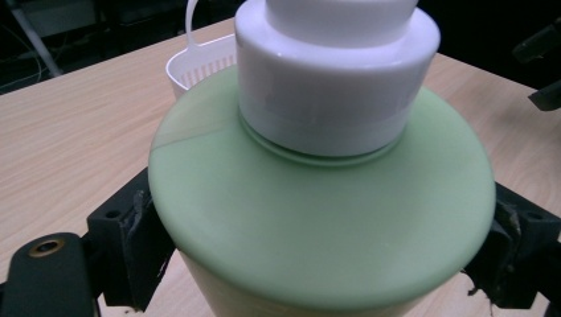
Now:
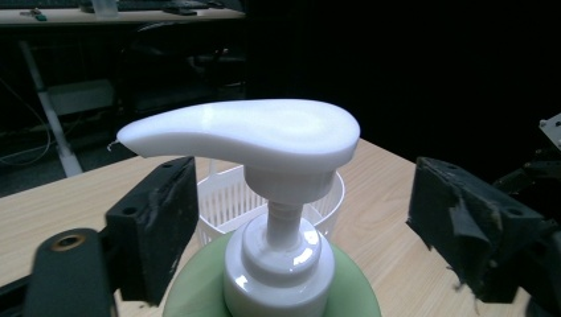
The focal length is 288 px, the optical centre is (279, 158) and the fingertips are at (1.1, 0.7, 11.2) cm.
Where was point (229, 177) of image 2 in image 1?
[213, 51]
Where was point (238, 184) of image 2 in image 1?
[224, 59]
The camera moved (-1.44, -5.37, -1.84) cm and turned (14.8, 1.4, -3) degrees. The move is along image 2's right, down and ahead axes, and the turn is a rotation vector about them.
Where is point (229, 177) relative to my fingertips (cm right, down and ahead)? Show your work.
Same point in image 1: (213, 51)
Lens distortion: small
Corrected for the turn = (213, 51) rotated by (-14.8, -1.4, 3) degrees = (213, 126)
Shift in y = 126 − 177 = -51 px
Pixels from centre = 126 − 158 = -32 px
Depth = (focal length × move down − pixels from centre × move ahead) ÷ shift = (288 × (-5.37) − (-32) × (-1.84)) ÷ (-51) = (-1546.56 − 58.88) ÷ (-51) = -1605.44 ÷ (-51) = 31.5 cm
Right of the camera = (x − centre x) × depth ÷ focal length = (229 − 279) × 31.5 ÷ 288 = -5.5 cm
Down from the camera = (y − centre y) × depth ÷ focal length = (177 − 158) × 31.5 ÷ 288 = 2.1 cm
Offset = (right, down, depth) − fingertips = (-5.5, 2.1, 31.5) − (1.1, 0.7, 11.2) = (-6.6, 1.4, 20.3) cm
If I closed now, would that point be between the fingertips? no
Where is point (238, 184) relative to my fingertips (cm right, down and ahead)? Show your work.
Same point in image 1: (224, 59)
Lens distortion: small
Corrected for the turn = (224, 59) rotated by (-14.8, -1.4, 3) degrees = (223, 134)
Shift in y = 134 − 184 = -50 px
Pixels from centre = 134 − 158 = -24 px
Depth = (focal length × move down − pixels from centre × move ahead) ÷ shift = (288 × (-5.37) − (-24) × (-1.84)) ÷ (-50) = (-1546.56 − 44.16) ÷ (-50) = -1590.72 ÷ (-50) = 31.8 cm
Right of the camera = (x − centre x) × depth ÷ focal length = (238 − 279) × 31.8 ÷ 288 = -4.5 cm
Down from the camera = (y − centre y) × depth ÷ focal length = (184 − 158) × 31.8 ÷ 288 = 2.9 cm
Offset = (right, down, depth) − fingertips = (-4.5, 2.9, 31.8) − (1.1, 0.7, 11.2) = (-5.6, 2.2, 20.6) cm
If I closed now, would that point be between the fingertips? no
